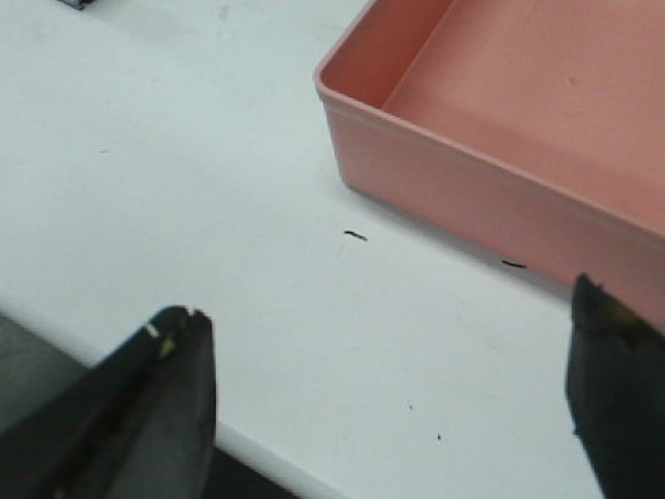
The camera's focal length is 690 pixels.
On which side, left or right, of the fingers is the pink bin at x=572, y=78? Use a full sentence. Compared with the jaws, the pink bin at x=572, y=78 is off to the right.
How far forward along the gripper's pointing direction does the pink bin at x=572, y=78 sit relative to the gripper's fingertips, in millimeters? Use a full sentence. In the pointing direction, the distance still to close between the jaws and the pink bin at x=572, y=78 is 393mm.
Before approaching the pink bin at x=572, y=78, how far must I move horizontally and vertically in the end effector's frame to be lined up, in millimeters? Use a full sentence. The sideways and vertical offset from the gripper's axis to the pink bin at x=572, y=78 is 137mm right and 50mm down.
